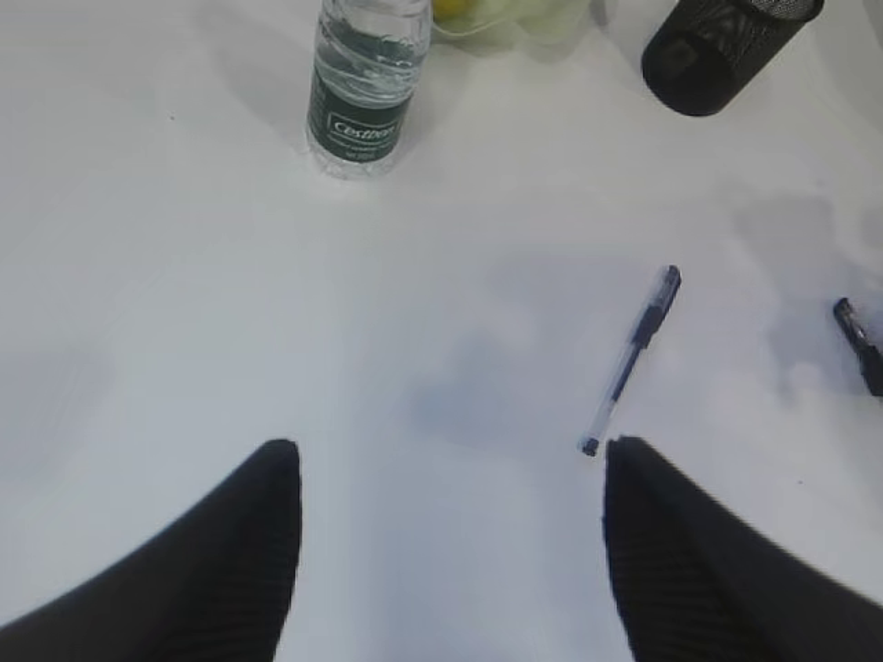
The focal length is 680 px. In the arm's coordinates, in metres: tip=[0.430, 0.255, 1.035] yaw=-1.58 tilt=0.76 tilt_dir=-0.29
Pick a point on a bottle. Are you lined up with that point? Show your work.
Bottle: at (373, 42)
Spot straight below the gripper: (315, 536)
Gap right in the image ~ 0.000 m
Gap up in the image ~ 0.227 m
Image right, in the arm's axes = (cos(yaw), sin(yaw)) = (cos(-1.58), sin(-1.58)) = (-0.009, -1.000)
Image up, in the arm's axes = (-sin(yaw), cos(yaw)) = (1.000, -0.009)
Move = gap right * image right + gap up * image up = 0.000 * (-0.009, -1.000) + 0.227 * (1.000, -0.009) = (0.227, -0.002) m
New position = tip + move = (0.430, 0.255) + (0.227, -0.002) = (0.657, 0.253) m
Distance to move = sqrt(0.227**2 + (-0.002)**2) = 0.227 m
Lined up (within 0.02 m)? 0.227 >= 0.02, so no
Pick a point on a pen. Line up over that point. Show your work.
Pen: at (664, 297)
Spot straight below the gripper: (315, 536)
Gap right in the image ~ 0.219 m
Gap up in the image ~ 0.157 m
Image right, in the arm's axes = (cos(yaw), sin(yaw)) = (cos(-1.58), sin(-1.58)) = (-0.009, -1.000)
Image up, in the arm's axes = (-sin(yaw), cos(yaw)) = (1.000, -0.009)
Move = gap right * image right + gap up * image up = 0.219 * (-0.009, -1.000) + 0.157 * (1.000, -0.009) = (0.155, -0.220) m
New position = tip + move = (0.430, 0.255) + (0.155, -0.220) = (0.585, 0.035) m
Distance to move = sqrt(0.155**2 + (-0.220)**2) = 0.269 m
Lined up to begin with (within 0.02 m)? 0.269 >= 0.02, so no
